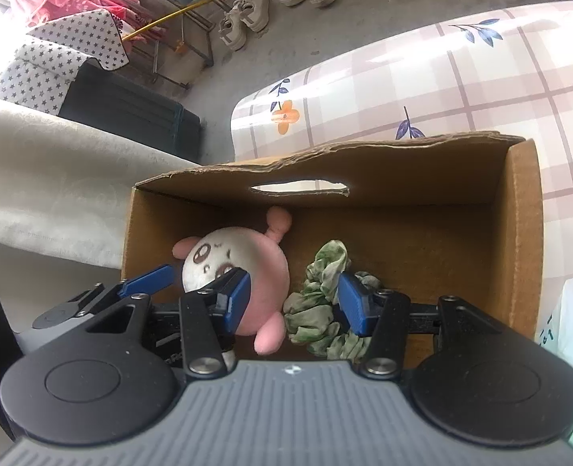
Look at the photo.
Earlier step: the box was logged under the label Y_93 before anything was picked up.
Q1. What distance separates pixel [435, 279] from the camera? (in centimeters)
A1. 18.8 cm

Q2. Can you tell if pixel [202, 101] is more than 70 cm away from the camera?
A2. yes

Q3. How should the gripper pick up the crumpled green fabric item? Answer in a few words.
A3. Pinch a fold and lift gently

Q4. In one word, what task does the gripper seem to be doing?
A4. Packing

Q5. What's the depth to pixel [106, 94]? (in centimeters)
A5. 71.4 cm

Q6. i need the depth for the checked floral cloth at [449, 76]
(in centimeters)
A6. 18.7 cm

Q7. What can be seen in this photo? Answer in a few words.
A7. Cardboard box, pink-and-white toy, green fabric, patterned tablecloth, gripper

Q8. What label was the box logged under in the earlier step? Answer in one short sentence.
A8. The box was logged under the label Y_93.

